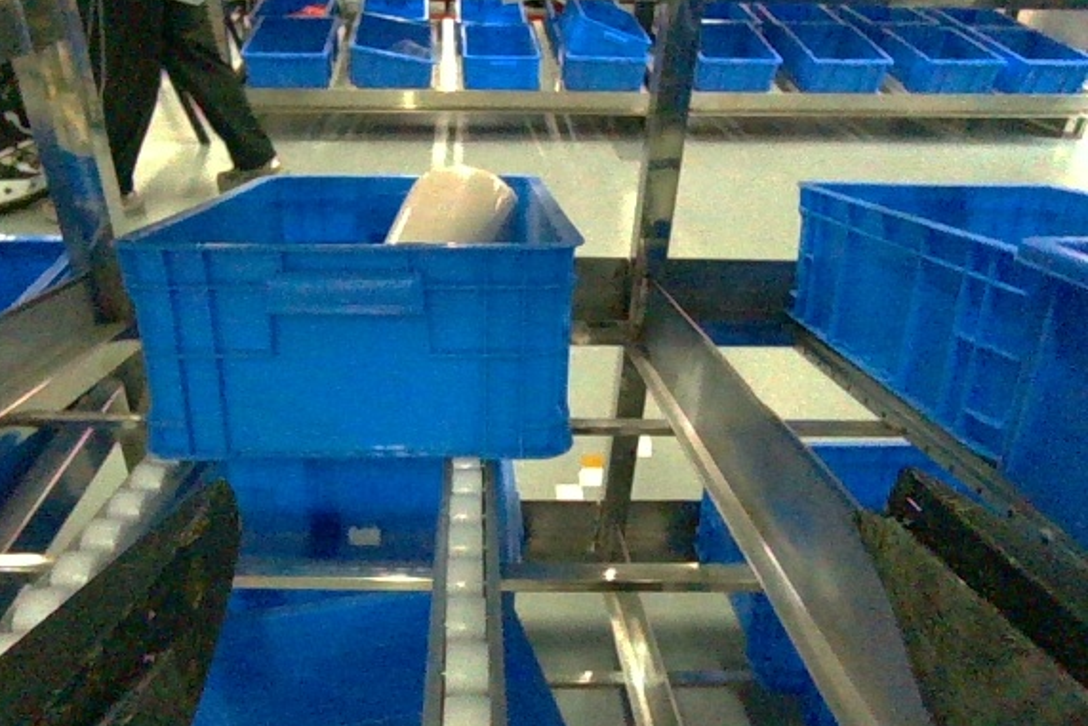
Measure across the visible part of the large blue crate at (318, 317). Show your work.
True size ≈ 29.6 cm
Opposite edges: (138, 318), (569, 316)
Size in pixels = sqrt((569 - 138)^2 + (318 - 316)^2) = 431 px
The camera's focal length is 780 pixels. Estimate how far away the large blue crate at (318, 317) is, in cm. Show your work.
Distance = focal length * true size / size in pixels = 780 * 29.6 / 431 = 53.6 cm
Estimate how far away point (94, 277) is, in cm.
84.3
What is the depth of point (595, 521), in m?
1.195
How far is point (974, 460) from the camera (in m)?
0.590
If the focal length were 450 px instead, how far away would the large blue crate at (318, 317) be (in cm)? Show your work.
Distance = focal length * true size / size in pixels = 450 * 29.6 / 431 = 30.9 cm
